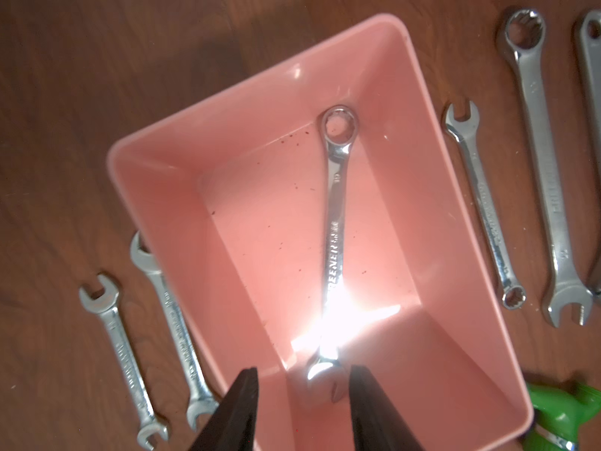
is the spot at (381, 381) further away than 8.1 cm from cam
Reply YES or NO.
YES

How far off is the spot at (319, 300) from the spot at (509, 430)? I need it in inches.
5.7 in

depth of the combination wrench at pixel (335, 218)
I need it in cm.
22.0 cm

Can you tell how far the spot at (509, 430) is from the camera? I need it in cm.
14.1 cm

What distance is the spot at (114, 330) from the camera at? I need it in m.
0.229 m

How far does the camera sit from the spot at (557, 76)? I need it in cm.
21.5 cm

